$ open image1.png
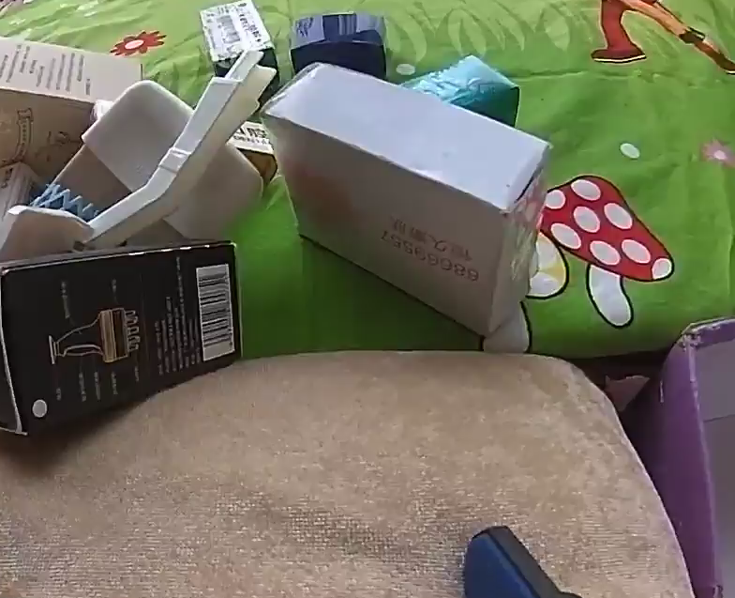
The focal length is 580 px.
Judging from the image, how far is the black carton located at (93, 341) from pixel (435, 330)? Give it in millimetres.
They're about 120mm apart.
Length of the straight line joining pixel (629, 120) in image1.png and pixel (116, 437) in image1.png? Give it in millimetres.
It comes to 272mm.
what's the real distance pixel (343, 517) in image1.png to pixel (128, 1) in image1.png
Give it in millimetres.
~441mm
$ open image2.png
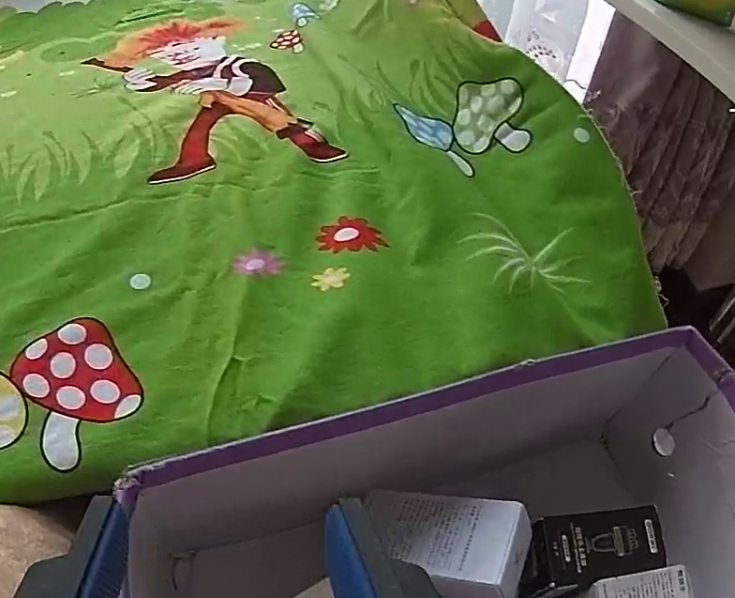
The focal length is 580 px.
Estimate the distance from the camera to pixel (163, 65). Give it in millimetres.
Approximately 413mm.
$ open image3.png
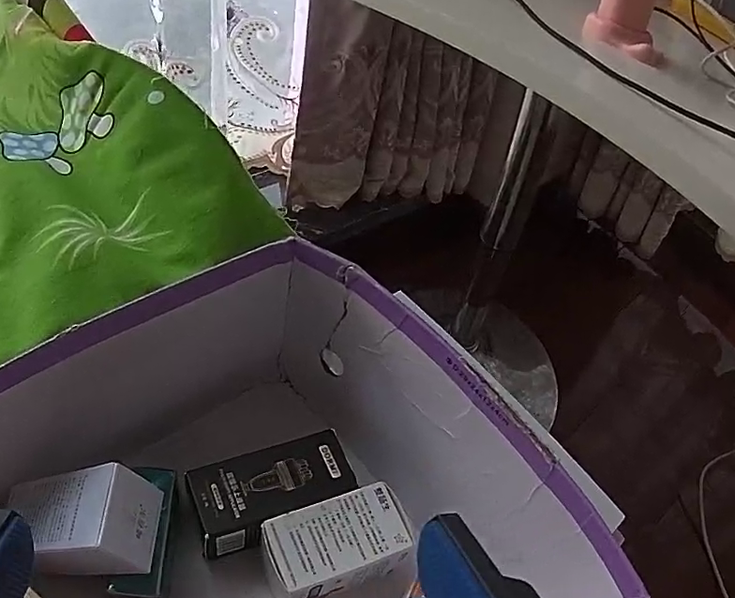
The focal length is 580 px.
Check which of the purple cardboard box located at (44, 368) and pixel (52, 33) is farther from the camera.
Pixel (52, 33) is further.
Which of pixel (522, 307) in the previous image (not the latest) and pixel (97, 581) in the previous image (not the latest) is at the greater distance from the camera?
Farther: pixel (522, 307) in the previous image (not the latest)
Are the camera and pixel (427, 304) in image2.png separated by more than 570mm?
no
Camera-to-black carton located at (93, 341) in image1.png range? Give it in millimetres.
I'd say 128mm.
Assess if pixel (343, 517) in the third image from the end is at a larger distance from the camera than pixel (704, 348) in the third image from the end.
no
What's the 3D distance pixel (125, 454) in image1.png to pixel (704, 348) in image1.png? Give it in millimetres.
Looks like 195mm.
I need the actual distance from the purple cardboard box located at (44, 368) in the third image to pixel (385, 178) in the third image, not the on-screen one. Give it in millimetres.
roughly 971mm
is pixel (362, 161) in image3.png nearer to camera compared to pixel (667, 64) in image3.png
no
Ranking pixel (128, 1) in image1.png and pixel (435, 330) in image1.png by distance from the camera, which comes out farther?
The more distant is pixel (128, 1) in image1.png.
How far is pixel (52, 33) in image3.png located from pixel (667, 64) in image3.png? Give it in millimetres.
Best guess: 459mm.
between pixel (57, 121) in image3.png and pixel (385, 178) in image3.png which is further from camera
That's pixel (385, 178) in image3.png.
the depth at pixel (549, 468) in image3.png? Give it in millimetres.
227mm.
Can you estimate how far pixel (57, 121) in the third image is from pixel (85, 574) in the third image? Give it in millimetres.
The distance is about 297mm.
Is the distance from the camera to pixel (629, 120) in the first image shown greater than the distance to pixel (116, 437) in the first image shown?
yes
